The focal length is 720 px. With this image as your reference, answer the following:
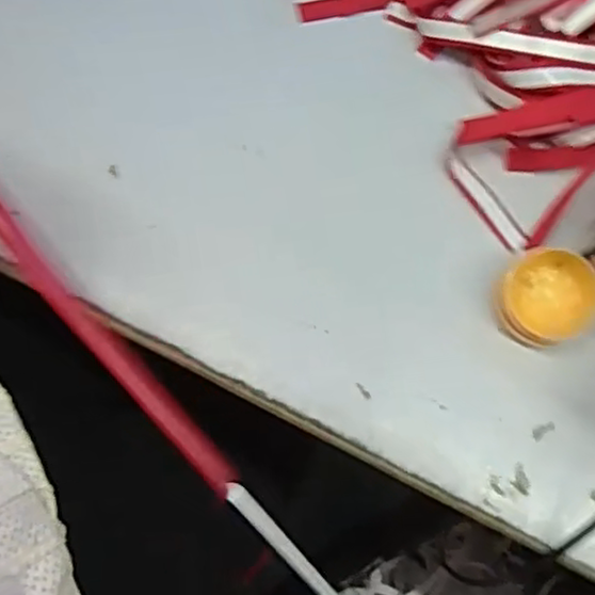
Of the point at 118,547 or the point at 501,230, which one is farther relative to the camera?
the point at 118,547

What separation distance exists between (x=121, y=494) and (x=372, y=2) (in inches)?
17.55

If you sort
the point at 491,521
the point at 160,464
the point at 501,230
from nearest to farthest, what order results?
the point at 491,521 → the point at 501,230 → the point at 160,464

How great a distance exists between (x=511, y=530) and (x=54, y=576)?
242 millimetres

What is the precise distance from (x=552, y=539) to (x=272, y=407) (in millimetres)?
171

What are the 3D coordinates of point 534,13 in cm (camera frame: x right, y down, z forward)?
(15.0, -18.0, 45.6)

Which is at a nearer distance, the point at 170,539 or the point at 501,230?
the point at 501,230

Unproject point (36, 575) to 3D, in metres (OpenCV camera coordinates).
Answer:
(-0.123, 0.131, 0.338)

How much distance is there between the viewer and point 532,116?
0.45 meters

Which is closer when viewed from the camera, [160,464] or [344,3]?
[344,3]

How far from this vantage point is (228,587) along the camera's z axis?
0.64 meters

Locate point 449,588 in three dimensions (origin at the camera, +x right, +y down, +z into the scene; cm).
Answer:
(16.9, 32.3, 79.9)

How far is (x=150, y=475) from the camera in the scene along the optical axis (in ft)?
2.05

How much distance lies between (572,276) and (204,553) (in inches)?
16.08

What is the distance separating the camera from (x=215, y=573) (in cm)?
64.2

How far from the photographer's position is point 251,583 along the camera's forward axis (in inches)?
25.45

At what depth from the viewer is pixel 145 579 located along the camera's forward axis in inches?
24.89

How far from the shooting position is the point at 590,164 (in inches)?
17.64

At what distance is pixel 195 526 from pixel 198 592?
60 millimetres

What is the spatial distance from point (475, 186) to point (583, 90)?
87mm

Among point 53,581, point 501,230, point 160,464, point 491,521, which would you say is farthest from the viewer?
point 160,464

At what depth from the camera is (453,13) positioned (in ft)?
1.55

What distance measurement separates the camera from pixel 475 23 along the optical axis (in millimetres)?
457
